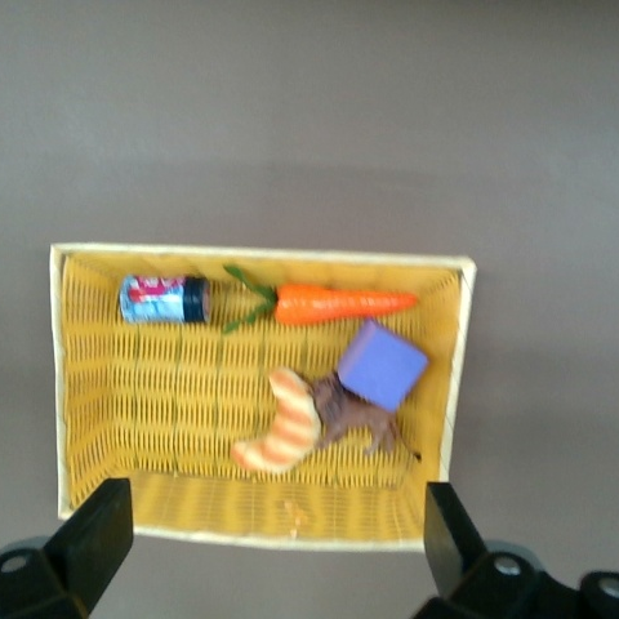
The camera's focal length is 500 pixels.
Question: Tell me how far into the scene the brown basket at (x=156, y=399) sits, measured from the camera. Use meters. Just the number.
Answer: 0.538

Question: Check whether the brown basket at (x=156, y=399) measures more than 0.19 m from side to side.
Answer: yes

